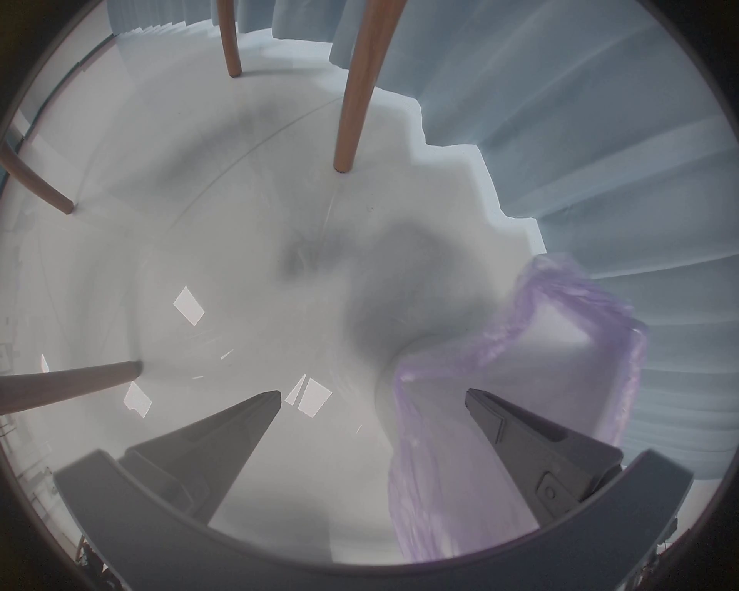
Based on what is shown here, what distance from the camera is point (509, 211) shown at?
0.314m

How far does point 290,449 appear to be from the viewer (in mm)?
221

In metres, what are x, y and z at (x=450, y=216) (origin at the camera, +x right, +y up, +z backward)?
(0.138, 0.134, -0.311)

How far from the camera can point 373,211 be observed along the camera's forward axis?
0.898 feet

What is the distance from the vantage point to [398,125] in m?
0.297

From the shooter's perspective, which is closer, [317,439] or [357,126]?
[357,126]

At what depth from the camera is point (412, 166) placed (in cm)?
29.8

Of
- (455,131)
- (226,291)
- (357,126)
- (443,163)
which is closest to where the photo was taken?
(357,126)

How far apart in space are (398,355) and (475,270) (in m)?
0.199

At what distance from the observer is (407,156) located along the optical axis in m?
0.297

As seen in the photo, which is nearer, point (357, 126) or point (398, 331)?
point (357, 126)

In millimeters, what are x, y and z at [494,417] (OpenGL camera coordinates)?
(50, -49, -64)

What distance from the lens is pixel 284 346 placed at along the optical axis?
233 millimetres

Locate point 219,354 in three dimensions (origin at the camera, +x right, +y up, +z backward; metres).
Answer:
(-0.188, -0.073, -0.208)

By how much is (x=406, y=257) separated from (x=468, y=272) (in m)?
0.119

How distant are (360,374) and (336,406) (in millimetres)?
53

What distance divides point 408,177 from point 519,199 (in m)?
0.203

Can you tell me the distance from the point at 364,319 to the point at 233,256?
18.9cm

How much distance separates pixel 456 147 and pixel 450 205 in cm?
15.2

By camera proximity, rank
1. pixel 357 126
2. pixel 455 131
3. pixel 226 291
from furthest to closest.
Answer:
pixel 455 131 → pixel 226 291 → pixel 357 126

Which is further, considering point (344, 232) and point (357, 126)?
point (344, 232)

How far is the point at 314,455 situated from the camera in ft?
0.753

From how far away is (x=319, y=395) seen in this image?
24.0cm
